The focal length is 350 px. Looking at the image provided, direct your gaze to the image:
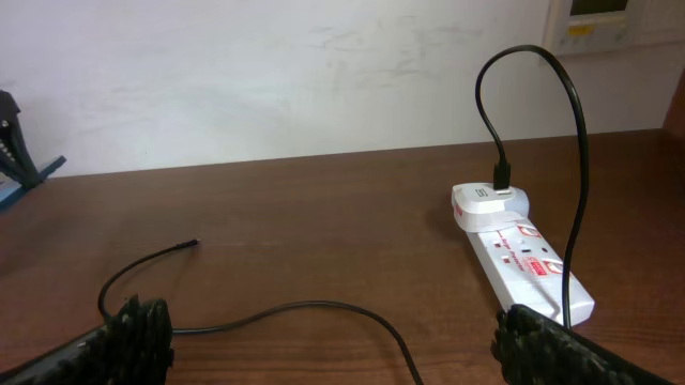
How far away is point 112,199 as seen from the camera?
549 mm

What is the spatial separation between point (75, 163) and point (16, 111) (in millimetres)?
352

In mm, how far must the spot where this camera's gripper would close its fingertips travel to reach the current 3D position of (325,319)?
225

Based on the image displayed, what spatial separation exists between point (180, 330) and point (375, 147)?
0.427 m

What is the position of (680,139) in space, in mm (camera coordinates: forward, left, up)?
(554, -548, 83)

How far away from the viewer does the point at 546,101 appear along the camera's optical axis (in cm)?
57.7

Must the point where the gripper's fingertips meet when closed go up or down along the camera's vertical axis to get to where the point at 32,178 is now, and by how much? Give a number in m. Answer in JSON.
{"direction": "up", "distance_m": 0.048}

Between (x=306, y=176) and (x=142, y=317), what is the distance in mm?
478

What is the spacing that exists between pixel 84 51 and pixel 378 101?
476 millimetres

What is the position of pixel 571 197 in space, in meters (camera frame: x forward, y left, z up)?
(0.441, -0.296, -0.008)

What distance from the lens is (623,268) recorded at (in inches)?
12.81

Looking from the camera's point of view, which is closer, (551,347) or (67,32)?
(551,347)

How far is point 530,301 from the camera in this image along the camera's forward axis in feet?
0.896

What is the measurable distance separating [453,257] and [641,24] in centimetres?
47.6

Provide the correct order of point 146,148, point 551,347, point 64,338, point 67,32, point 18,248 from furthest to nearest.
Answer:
point 146,148 > point 67,32 > point 18,248 > point 64,338 > point 551,347

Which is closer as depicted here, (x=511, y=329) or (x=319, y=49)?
(x=511, y=329)

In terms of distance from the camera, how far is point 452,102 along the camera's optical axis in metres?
0.580

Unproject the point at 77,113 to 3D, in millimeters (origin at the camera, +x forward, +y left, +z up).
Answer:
(593, 451, 133)

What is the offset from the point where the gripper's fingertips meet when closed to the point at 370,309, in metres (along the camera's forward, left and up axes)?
(0.216, -0.028, -0.071)

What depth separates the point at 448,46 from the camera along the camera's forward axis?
1.760ft

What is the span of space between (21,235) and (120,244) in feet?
0.549

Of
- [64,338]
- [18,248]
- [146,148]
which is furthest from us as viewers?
[146,148]

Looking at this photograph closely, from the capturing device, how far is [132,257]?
0.410 m

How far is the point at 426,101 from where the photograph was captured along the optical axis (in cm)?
57.9

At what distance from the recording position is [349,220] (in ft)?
1.436

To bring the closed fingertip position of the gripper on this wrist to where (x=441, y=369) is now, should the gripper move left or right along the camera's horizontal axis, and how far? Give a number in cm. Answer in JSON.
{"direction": "right", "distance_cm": 7.6}

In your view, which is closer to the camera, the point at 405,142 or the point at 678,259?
the point at 678,259
